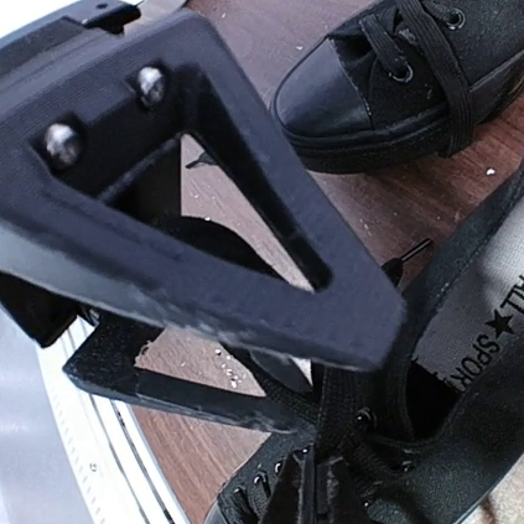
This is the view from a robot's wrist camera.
Which direction must the printed insole at pixel (x=491, y=300) be moved, horizontally, to be centred in the photograph?
Answer:
Left.
Compared with the shoe at pixel (x=397, y=87), is the printed insole at pixel (x=491, y=300) further right or left in the photo?
Answer:
Right.
To head to the printed insole at pixel (x=491, y=300), should the shoe at pixel (x=397, y=87) move down or up in the image?
Answer:
Down.
Would a 1 inch advance along the gripper axis move the fingertips beyond the level of the printed insole at pixel (x=491, y=300)?
Answer:
No.
